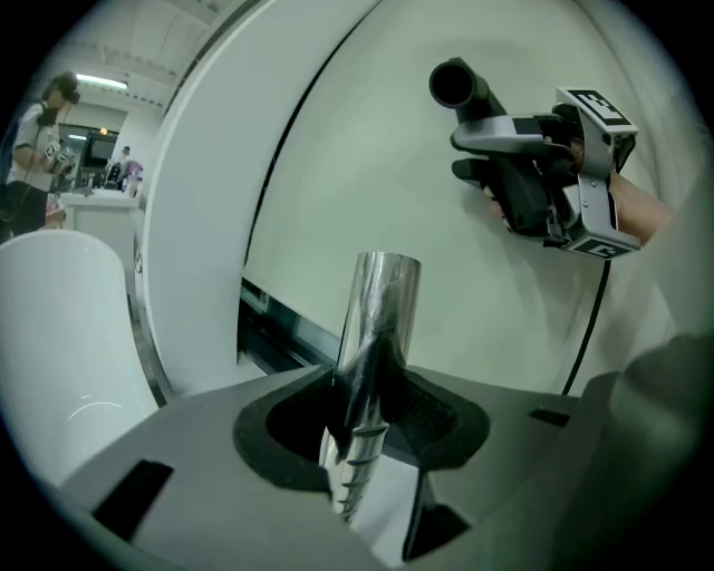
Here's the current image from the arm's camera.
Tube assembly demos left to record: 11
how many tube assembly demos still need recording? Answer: 11 demos
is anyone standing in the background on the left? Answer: Yes, a person with dark hair is standing there.
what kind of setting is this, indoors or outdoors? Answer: Indoors, in a white-walled room
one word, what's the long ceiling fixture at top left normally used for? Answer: Lighting
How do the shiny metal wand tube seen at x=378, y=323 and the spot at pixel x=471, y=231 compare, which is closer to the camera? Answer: The shiny metal wand tube seen at x=378, y=323
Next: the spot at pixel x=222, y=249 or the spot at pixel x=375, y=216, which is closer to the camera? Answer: The spot at pixel x=375, y=216
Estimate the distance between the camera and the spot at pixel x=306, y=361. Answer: 51.3 cm
